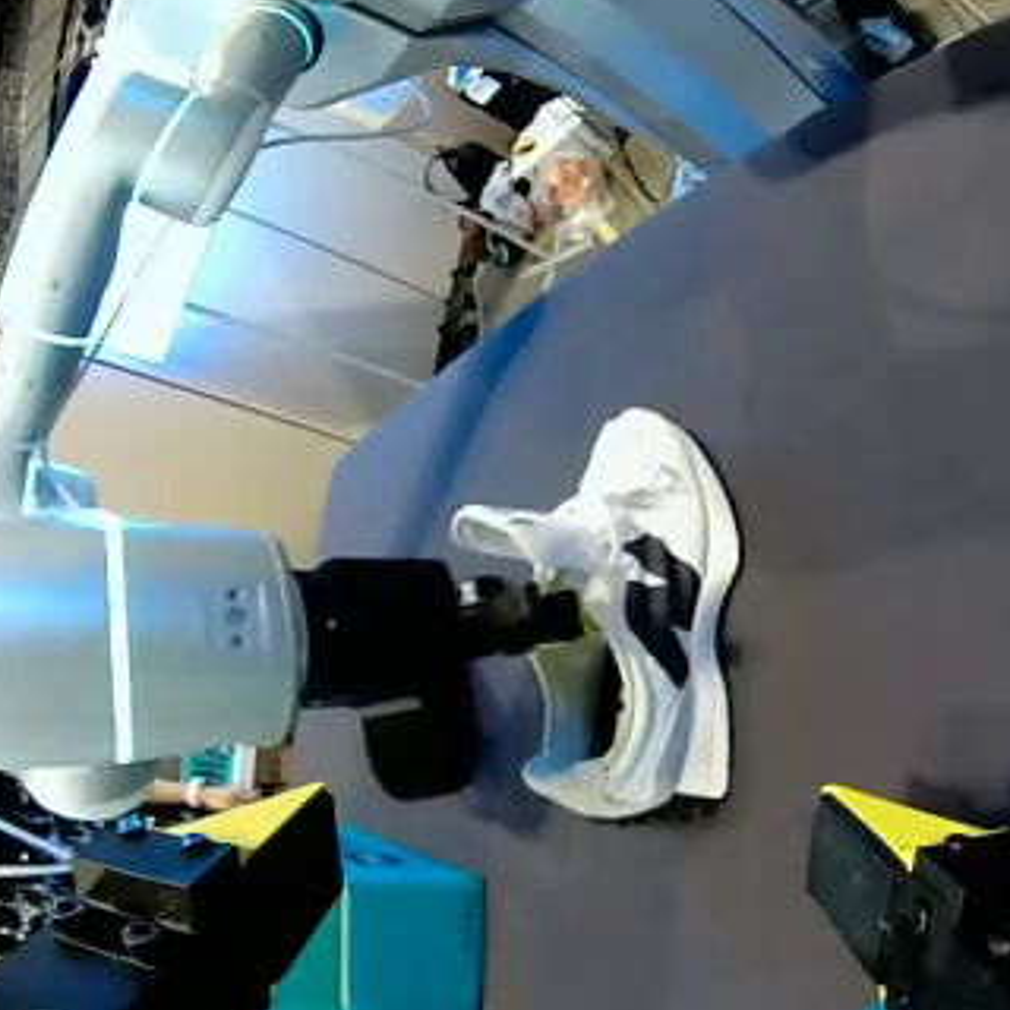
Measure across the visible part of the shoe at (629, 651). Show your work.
Physical size ≈ 20.5 cm
Opposite edges: (581, 488), (674, 799)
Apparent size = √((674 − 581)² + (799 − 488)²) = 325 px
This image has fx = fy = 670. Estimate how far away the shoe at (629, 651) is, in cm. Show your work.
Distance from the camera = focal length × physical size / apparent size = 670 × 20.5 / 325 = 42.3 cm
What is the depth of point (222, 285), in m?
2.136
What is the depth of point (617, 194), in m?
2.180
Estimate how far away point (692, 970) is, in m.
0.377
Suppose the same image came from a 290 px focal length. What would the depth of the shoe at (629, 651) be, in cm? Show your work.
Distance from the camera = focal length × physical size / apparent size = 290 × 20.5 / 325 = 18.3 cm
